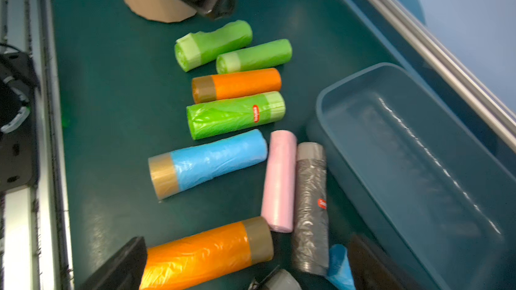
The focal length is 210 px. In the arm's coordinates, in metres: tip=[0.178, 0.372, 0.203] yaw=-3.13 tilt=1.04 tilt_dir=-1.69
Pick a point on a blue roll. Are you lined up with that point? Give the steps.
Blue roll: pixel (340, 278)
Spot straight below the gripper: (211, 266)
Offset right in the image ~ 0.150 m
Offset up in the image ~ -0.008 m
Image right, in the arm's axes = (cos(yaw), sin(yaw)) = (cos(-3.13), sin(-3.13)) = (-1.000, -0.012)
Image up, in the arm's axes = (-sin(yaw), cos(yaw)) = (0.012, -1.000)
Move = offset right * image right + offset up * image up = 0.150 * (-1.000, -0.012) + (-0.008) * (0.012, -1.000) = (-0.150, 0.006) m
Goal = tip + move = (0.178, 0.372) + (-0.150, 0.006) = (0.028, 0.378) m
Length of the move = sqrt((-0.150)**2 + 0.006**2) = 0.150 m
Lined up (within 0.02 m)? 0.150 >= 0.02, so no
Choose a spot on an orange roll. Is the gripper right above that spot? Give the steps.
Orange roll: pixel (250, 83)
Spot straight below the gripper: (211, 266)
Offset right in the image ~ 0.045 m
Offset up in the image ~ 0.248 m
Image right, in the arm's axes = (cos(yaw), sin(yaw)) = (cos(-3.13), sin(-3.13)) = (-1.000, -0.012)
Image up, in the arm's axes = (-sin(yaw), cos(yaw)) = (0.012, -1.000)
Move = offset right * image right + offset up * image up = 0.045 * (-1.000, -0.012) + 0.248 * (0.012, -1.000) = (-0.042, -0.249) m
Goal = tip + move = (0.178, 0.372) + (-0.042, -0.249) = (0.136, 0.123) m
Length of the move = sqrt((-0.042)**2 + (-0.249)**2) = 0.253 m
Lined up (within 0.02 m)? 0.253 >= 0.02, so no
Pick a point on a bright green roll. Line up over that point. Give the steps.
Bright green roll: pixel (223, 116)
Spot straight below the gripper: (211, 266)
Offset right in the image ~ 0.003 m
Offset up in the image ~ 0.175 m
Image right, in the arm's axes = (cos(yaw), sin(yaw)) = (cos(-3.13), sin(-3.13)) = (-1.000, -0.012)
Image up, in the arm's axes = (-sin(yaw), cos(yaw)) = (0.012, -1.000)
Move = offset right * image right + offset up * image up = 0.003 * (-1.000, -0.012) + 0.175 * (0.012, -1.000) = (-0.001, -0.175) m
Goal = tip + move = (0.178, 0.372) + (-0.001, -0.175) = (0.177, 0.197) m
Length of the move = sqrt((-0.001)**2 + (-0.175)**2) = 0.175 m
Lined up before moving (within 0.02 m)? 0.175 >= 0.02, so no
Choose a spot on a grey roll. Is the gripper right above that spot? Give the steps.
Grey roll: pixel (311, 220)
Spot straight below the gripper: (211, 266)
Offset right in the image ~ 0.121 m
Offset up in the image ~ 0.049 m
Image right, in the arm's axes = (cos(yaw), sin(yaw)) = (cos(-3.13), sin(-3.13)) = (-1.000, -0.012)
Image up, in the arm's axes = (-sin(yaw), cos(yaw)) = (0.012, -1.000)
Move = offset right * image right + offset up * image up = 0.121 * (-1.000, -0.012) + 0.049 * (0.012, -1.000) = (-0.120, -0.050) m
Goal = tip + move = (0.178, 0.372) + (-0.120, -0.050) = (0.058, 0.322) m
Length of the move = sqrt((-0.120)**2 + (-0.050)**2) = 0.130 m
Lined up (within 0.02 m)? 0.130 >= 0.02, so no
